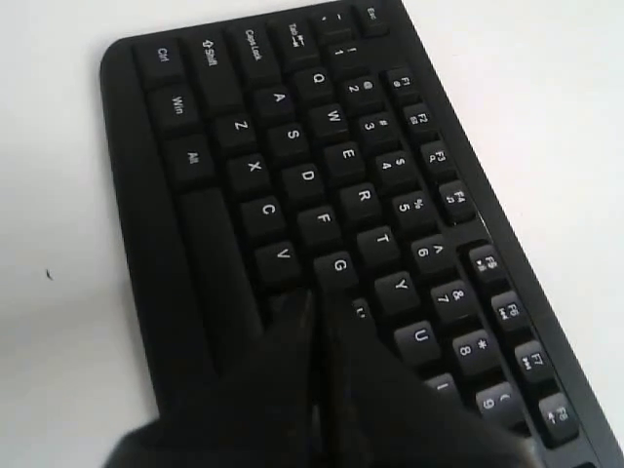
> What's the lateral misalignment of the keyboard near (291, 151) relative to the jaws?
0.9 centimetres to the left.
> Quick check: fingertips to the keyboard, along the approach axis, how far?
8.5 centimetres.
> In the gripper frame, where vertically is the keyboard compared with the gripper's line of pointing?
3.1 centimetres up.
